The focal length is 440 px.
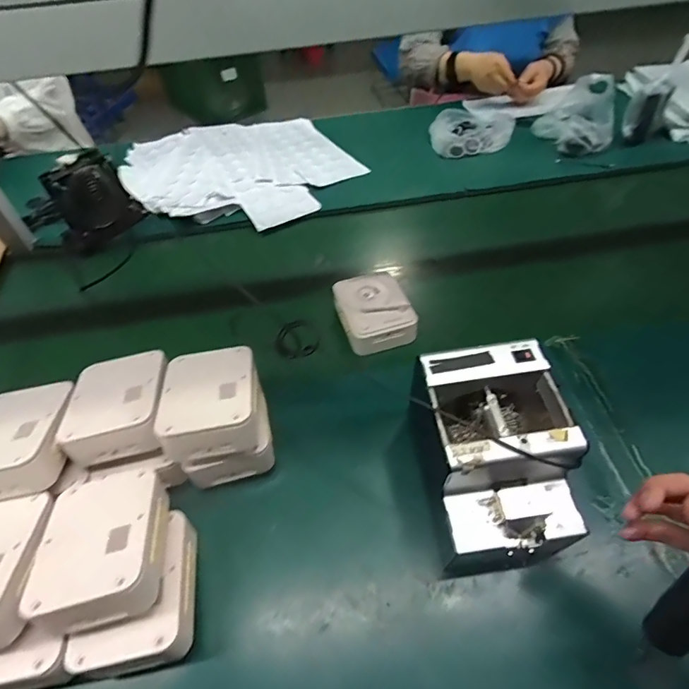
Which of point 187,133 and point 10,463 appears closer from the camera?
point 10,463

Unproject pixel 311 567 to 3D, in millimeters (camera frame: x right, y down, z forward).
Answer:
(-36, 244, 482)

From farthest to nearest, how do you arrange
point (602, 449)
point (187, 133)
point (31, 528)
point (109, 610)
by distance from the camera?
1. point (187, 133)
2. point (602, 449)
3. point (31, 528)
4. point (109, 610)

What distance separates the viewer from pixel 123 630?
0.395 metres

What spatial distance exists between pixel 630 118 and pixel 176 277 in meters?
0.999

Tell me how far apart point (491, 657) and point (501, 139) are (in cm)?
98.6

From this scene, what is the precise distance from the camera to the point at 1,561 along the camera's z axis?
392 millimetres

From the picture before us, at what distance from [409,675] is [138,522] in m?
0.298

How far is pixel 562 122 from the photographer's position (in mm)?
956

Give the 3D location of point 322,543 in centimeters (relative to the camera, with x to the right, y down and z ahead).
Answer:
(-2.5, 22.3, 49.5)

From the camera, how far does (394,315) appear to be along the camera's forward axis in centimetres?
63.4

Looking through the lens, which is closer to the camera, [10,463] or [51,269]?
[10,463]

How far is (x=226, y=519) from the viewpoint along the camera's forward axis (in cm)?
50.2

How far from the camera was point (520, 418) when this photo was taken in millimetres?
497

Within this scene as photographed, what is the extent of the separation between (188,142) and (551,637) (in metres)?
1.150

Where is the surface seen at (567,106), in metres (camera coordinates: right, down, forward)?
(0.531, -0.567, 1.050)

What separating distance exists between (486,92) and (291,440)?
1.013 metres

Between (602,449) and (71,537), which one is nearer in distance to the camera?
(71,537)

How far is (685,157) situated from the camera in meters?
0.920

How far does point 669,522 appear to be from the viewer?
351 millimetres

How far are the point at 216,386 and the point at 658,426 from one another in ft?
2.662

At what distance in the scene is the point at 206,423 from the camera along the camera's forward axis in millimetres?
442

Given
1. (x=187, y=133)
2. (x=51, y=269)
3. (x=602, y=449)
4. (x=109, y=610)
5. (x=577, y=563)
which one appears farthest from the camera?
(x=187, y=133)
